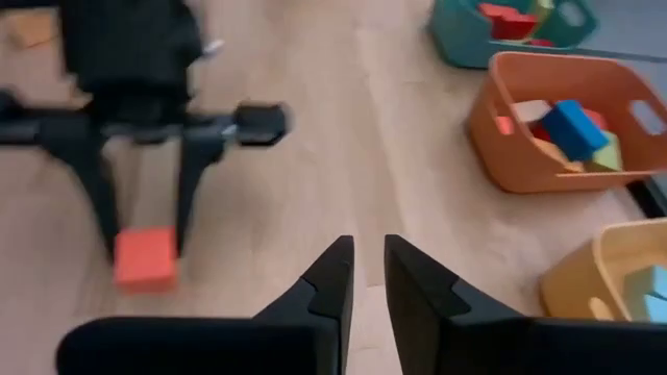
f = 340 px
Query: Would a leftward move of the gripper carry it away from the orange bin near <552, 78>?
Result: Yes.
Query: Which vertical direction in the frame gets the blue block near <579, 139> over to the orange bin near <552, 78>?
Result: Up.
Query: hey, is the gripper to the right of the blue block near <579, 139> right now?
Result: No.
